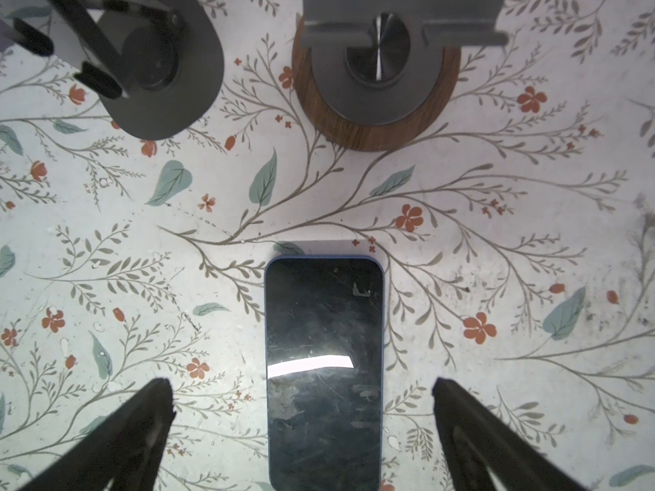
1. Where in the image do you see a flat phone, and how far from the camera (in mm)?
[324, 370], 171 mm
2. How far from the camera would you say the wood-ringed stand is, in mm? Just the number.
152
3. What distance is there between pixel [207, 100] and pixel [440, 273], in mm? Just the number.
174
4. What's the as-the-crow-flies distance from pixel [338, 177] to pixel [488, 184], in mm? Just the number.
88
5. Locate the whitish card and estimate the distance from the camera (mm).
not in the image
